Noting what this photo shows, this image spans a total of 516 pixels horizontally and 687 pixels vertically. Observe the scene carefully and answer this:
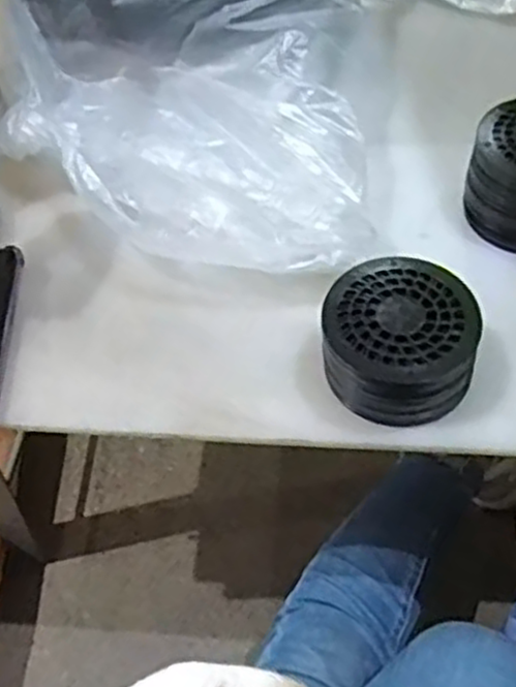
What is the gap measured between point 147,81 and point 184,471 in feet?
1.464

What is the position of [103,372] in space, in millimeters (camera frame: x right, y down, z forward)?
(-108, 20, 541)

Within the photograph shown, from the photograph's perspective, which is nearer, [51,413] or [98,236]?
[51,413]

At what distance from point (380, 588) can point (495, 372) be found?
0.240 m

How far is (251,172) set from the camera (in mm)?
546

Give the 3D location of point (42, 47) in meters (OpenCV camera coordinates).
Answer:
(-0.192, -0.264, 0.690)

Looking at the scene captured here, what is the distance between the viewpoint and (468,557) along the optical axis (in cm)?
81.4

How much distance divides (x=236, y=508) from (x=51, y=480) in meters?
0.223

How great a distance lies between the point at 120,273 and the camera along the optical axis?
1.913 feet

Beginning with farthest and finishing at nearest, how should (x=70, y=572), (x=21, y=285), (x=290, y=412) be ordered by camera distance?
(x=70, y=572)
(x=21, y=285)
(x=290, y=412)

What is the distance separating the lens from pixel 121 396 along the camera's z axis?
53.2cm

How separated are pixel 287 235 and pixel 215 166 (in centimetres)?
7.7

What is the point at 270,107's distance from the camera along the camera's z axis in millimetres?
609

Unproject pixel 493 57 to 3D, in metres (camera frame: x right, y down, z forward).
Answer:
(0.223, -0.271, 0.743)

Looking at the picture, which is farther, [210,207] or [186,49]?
[186,49]

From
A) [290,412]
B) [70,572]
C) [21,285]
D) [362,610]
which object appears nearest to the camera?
[290,412]

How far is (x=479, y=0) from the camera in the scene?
74.8 centimetres

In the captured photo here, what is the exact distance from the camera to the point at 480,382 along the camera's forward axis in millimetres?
525

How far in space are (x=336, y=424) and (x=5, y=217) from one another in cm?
31.4

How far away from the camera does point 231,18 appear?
2.145ft

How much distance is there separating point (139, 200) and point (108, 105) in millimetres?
133

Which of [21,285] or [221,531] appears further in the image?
[221,531]

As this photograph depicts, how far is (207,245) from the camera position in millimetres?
586
